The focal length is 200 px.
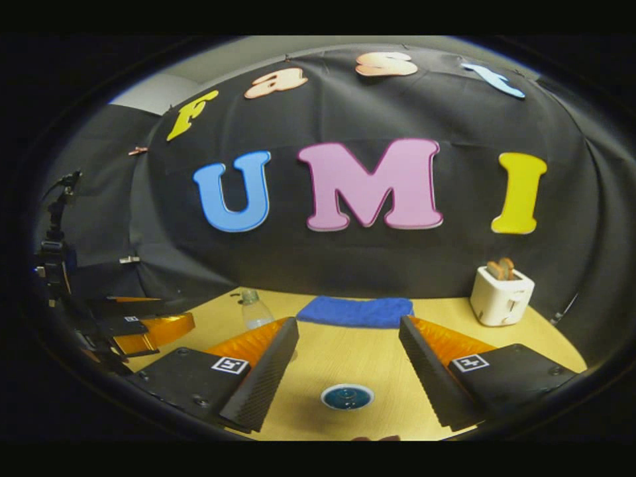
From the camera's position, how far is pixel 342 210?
523mm

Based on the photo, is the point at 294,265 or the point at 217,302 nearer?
the point at 294,265

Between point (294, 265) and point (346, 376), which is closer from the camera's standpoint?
point (346, 376)

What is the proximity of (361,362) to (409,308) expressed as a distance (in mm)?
272

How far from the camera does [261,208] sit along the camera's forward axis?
0.591m

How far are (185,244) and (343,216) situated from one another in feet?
2.215

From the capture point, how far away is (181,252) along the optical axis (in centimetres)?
73.5

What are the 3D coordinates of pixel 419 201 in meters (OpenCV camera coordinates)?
(0.250, -0.113, 0.452)

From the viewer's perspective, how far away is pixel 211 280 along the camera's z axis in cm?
81.2

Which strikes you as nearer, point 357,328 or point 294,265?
point 357,328

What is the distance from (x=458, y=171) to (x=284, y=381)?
0.697 m

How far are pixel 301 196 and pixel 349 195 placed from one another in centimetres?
13.2

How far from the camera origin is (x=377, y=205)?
1.604 feet

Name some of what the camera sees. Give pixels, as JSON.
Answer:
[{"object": "lidded teacup", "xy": [346, 396]}]

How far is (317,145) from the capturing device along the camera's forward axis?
488 mm

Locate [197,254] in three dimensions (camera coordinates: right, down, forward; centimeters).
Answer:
(-52.7, 6.4, 73.9)

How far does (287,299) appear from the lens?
69.5 cm

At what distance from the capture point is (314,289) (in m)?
0.650
